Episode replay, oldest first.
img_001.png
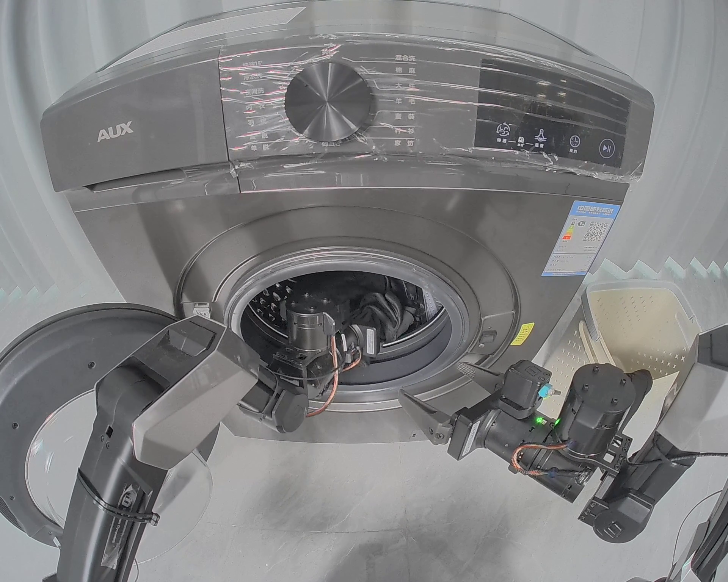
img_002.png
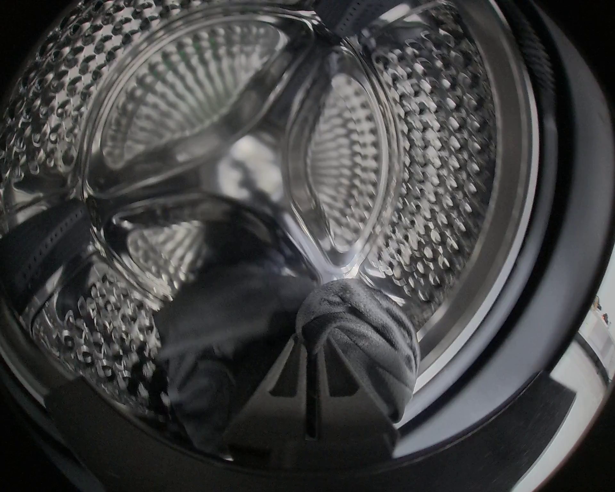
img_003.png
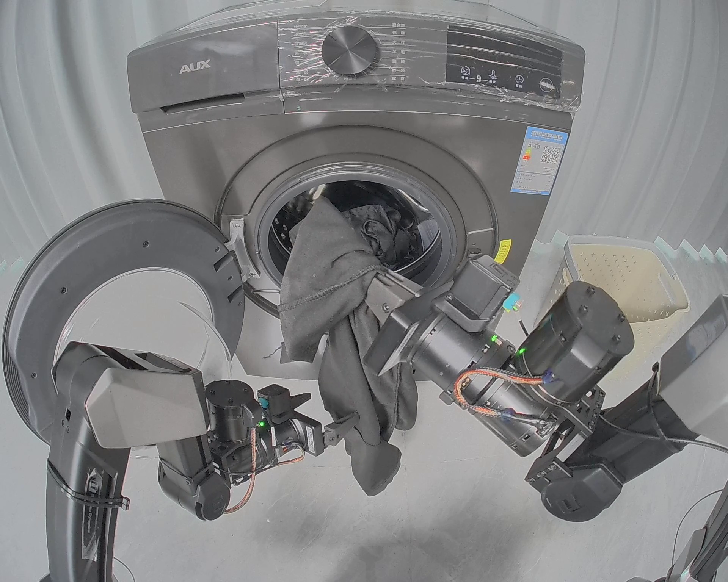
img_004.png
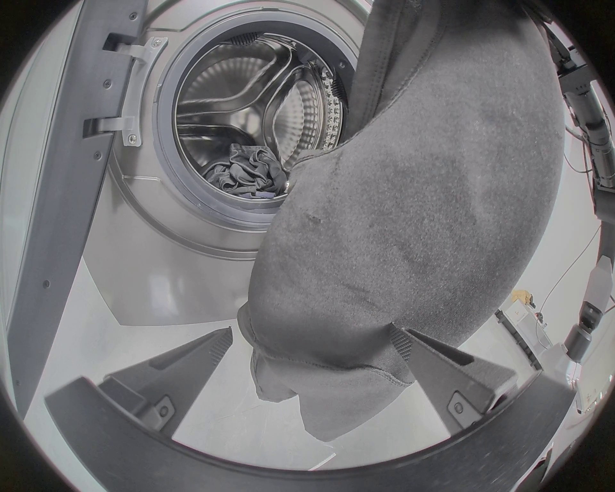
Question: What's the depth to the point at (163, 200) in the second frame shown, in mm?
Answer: Around 165 mm.

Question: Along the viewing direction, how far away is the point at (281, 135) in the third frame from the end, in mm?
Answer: Approximately 179 mm.

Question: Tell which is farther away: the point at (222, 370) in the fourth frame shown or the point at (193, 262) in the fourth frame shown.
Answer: the point at (222, 370) in the fourth frame shown

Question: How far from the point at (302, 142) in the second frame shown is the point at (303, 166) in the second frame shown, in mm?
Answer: approx 32 mm

